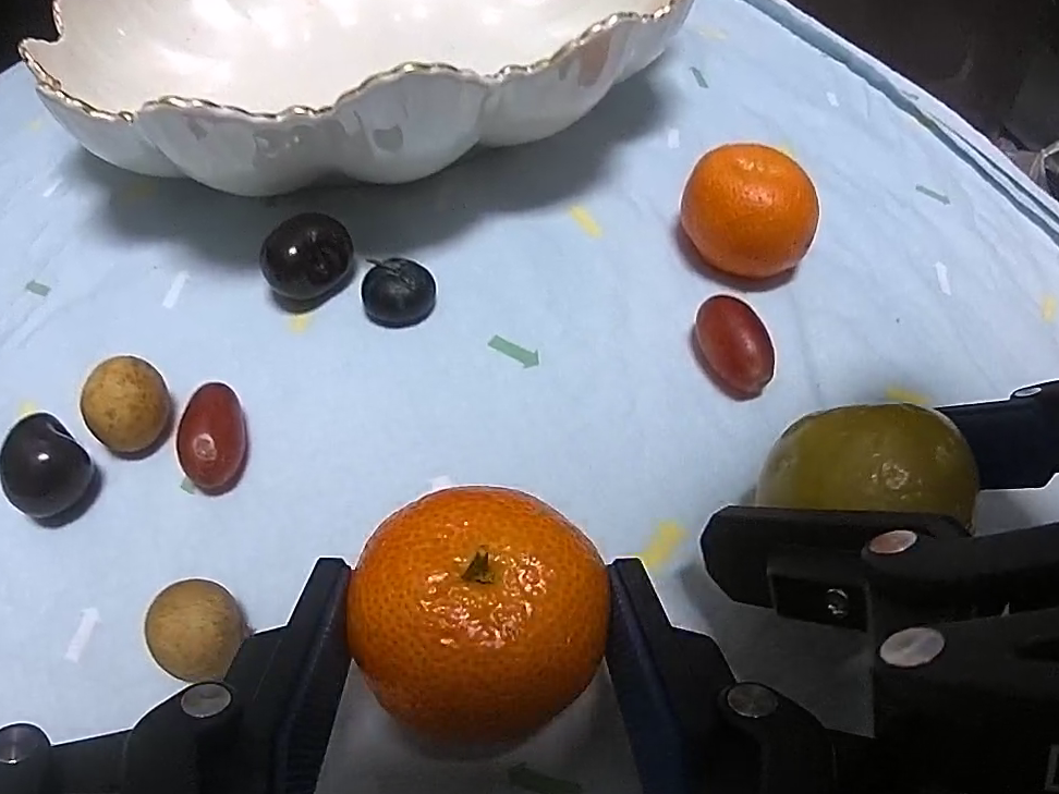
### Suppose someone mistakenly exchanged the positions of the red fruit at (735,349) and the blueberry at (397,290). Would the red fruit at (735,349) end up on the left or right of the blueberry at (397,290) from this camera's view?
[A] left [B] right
A

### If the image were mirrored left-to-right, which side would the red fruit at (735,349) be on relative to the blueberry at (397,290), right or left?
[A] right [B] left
B

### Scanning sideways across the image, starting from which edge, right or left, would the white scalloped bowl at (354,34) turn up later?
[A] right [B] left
A

